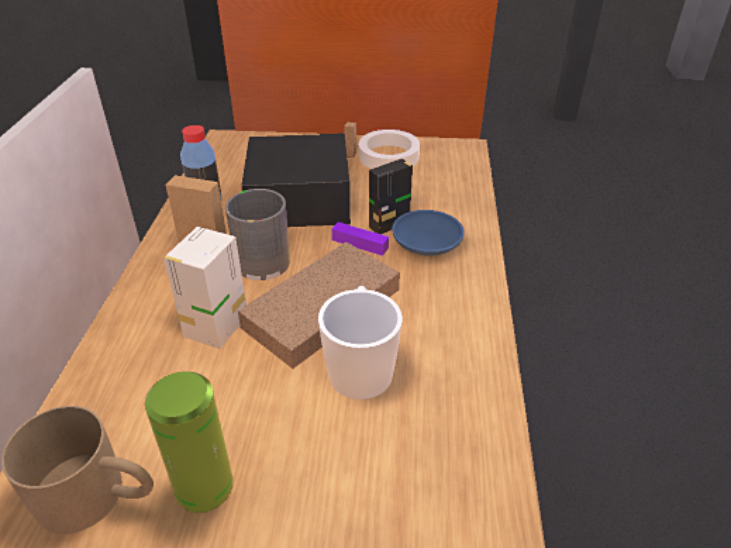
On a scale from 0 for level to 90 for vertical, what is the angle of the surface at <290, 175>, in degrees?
approximately 0 degrees
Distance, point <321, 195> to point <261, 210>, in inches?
approximately 4 in
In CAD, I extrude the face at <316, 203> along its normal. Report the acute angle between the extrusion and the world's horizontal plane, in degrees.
approximately 0 degrees
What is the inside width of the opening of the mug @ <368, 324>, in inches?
approximately 3 in
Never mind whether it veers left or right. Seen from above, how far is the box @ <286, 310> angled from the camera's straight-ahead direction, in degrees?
approximately 43 degrees
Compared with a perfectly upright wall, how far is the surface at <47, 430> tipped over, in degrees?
approximately 0 degrees
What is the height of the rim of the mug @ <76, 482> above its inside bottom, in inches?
approximately 3 in
